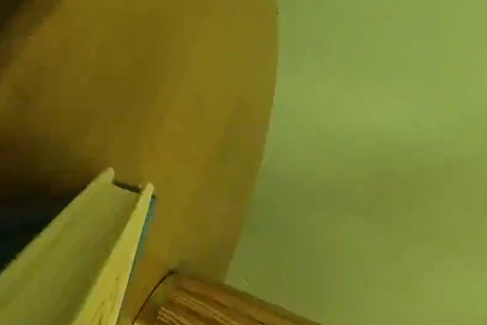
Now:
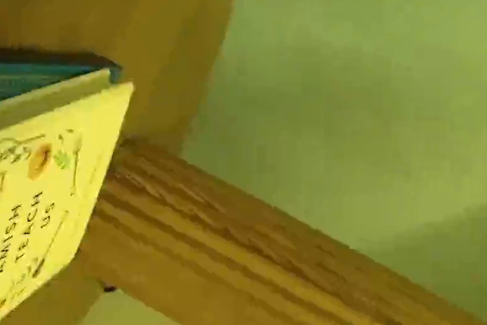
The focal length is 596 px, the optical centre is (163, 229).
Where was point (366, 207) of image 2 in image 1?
[439, 304]
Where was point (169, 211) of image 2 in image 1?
out of view
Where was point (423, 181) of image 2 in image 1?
out of view
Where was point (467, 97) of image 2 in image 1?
out of view
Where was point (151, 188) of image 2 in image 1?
out of view
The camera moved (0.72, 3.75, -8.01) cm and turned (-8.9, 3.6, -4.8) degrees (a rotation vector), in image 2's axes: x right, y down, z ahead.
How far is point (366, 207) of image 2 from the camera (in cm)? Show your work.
In image 1: (439, 304)
Lens distortion: too large to triangulate
Depth by eye ≈ 85.9 cm
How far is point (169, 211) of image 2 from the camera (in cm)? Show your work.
In image 1: out of view, so can't triangulate
Depth by eye ≈ 44.3 cm
